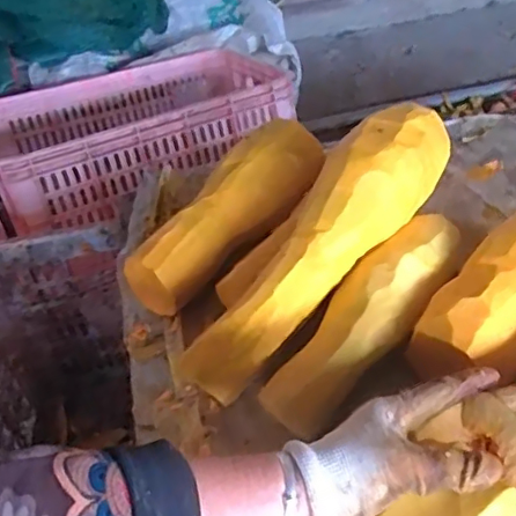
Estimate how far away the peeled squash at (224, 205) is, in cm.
72.0
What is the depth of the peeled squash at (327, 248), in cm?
61.7
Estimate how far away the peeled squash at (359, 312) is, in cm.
59.2
